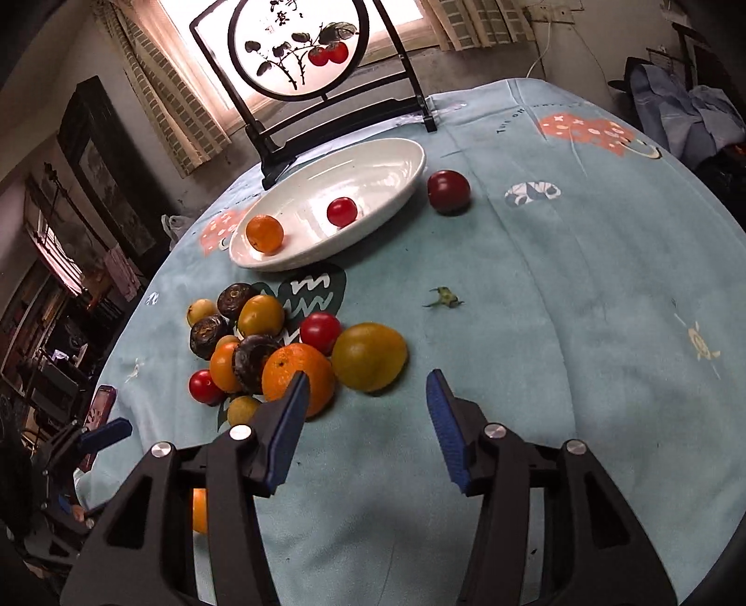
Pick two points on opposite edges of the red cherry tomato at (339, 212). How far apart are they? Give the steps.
Actual size ≈ 3.0 cm
Endpoints: (329, 220), (355, 203)
Apparent size = sqrt((355 - 329)^2 + (220 - 203)^2) = 31 px
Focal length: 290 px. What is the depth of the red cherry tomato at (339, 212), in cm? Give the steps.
Distance from the camera = focal length * actual size / apparent size = 290 * 3.0 / 31 = 28.1 cm
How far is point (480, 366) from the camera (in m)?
0.14
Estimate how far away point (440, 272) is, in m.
0.20
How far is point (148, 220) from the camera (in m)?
1.23
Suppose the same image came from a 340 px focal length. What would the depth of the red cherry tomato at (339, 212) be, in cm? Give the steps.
Distance from the camera = focal length * actual size / apparent size = 340 * 3.0 / 31 = 32.9 cm
